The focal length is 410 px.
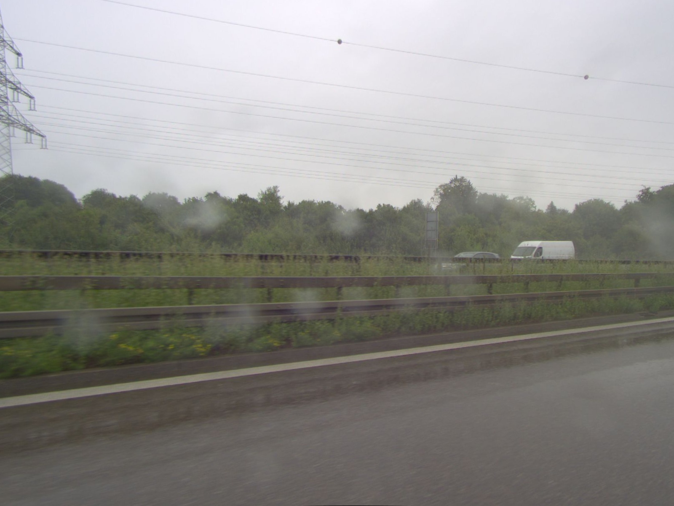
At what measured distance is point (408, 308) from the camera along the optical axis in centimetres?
788

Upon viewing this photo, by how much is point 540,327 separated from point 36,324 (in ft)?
31.7

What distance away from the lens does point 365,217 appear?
198ft

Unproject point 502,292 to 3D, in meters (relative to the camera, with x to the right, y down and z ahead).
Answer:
(3.77, 0.87, 9.26)

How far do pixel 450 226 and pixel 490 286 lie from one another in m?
63.3

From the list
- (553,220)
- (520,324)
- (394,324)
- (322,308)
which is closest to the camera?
(322,308)

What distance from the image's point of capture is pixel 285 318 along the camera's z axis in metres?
6.80

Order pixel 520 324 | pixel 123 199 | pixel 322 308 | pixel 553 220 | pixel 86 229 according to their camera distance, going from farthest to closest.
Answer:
pixel 553 220, pixel 123 199, pixel 86 229, pixel 520 324, pixel 322 308

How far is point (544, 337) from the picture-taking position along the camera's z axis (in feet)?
32.2

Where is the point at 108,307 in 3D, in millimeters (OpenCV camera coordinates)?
(-3042, 700, 5692)

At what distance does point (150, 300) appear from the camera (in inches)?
244

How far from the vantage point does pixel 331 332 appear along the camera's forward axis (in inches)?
271

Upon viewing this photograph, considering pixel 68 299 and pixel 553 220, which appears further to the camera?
pixel 553 220

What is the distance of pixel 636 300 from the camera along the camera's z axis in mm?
11469

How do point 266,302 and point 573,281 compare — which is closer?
point 266,302

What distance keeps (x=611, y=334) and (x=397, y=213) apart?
166 ft

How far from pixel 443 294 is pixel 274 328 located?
12.0ft

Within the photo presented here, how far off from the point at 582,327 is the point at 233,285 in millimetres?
7354

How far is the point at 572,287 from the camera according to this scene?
10.4m

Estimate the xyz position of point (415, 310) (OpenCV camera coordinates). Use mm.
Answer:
(1520, 1073, 7966)

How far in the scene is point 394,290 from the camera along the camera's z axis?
8.15m

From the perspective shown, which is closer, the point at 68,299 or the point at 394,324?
the point at 68,299

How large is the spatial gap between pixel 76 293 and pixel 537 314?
367 inches
